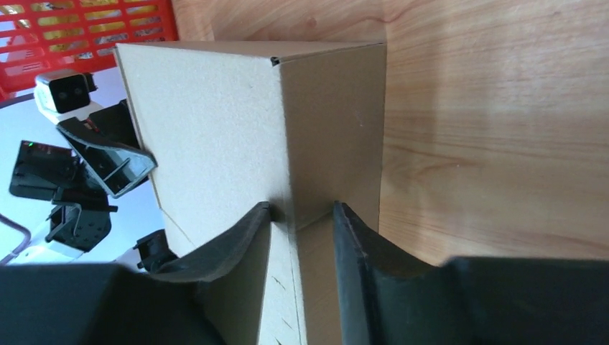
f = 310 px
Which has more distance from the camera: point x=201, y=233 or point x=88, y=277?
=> point x=201, y=233
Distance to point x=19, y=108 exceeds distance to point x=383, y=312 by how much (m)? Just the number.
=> 0.606
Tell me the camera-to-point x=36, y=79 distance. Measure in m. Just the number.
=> 0.350
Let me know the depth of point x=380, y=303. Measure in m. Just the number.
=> 0.063
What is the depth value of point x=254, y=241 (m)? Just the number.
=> 0.110
